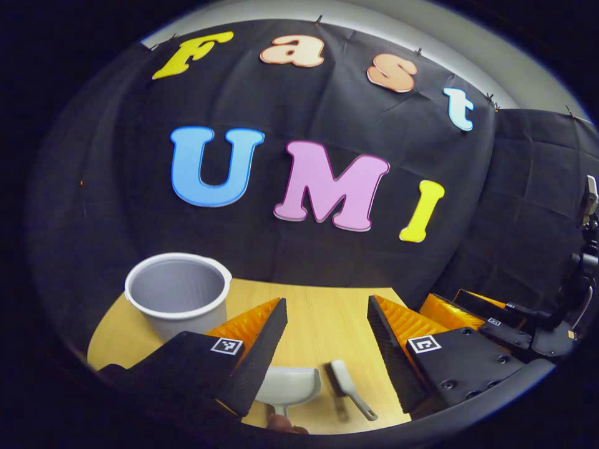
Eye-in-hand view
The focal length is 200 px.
If I'm looking through this camera, how far away is point (x=241, y=365) (cm)? Just the number.
=> 6.6
How far off is point (x=423, y=346) from whoever took this picture (cm)? Just the number.
=> 5.9
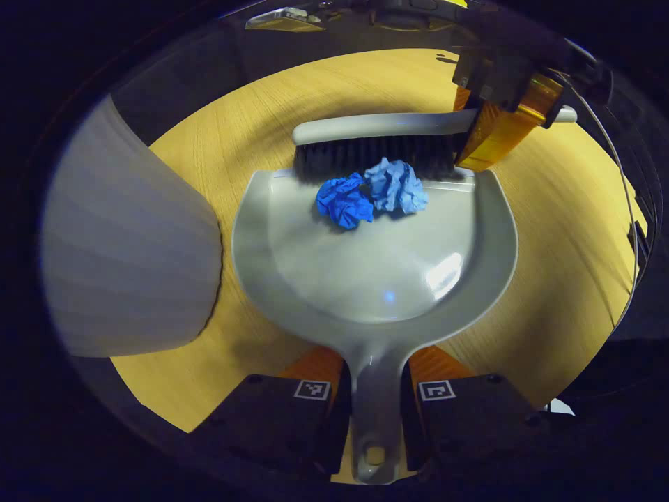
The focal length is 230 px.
If I'm looking through this camera, how far away is the wooden desktop at (x=555, y=230) (cm)? Just the number.
=> 14.4
How far off is the dustpan at (x=375, y=265) from whoever took this picture (cm)? Just the number.
=> 15.7
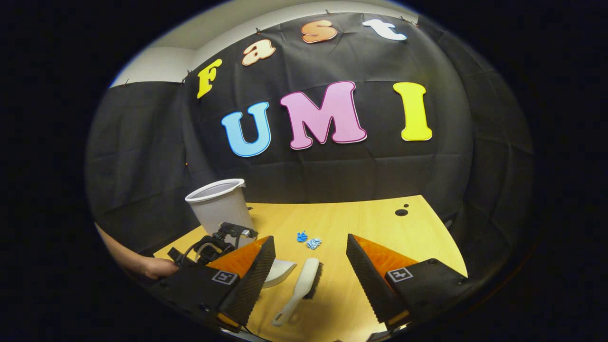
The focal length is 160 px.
If I'm looking through this camera, how far away is the broom at (x=301, y=287) (cm)? Just the number.
=> 22.5
How far off is point (x=240, y=117) from whoever took this picture (cm)? Just the number.
=> 70.2
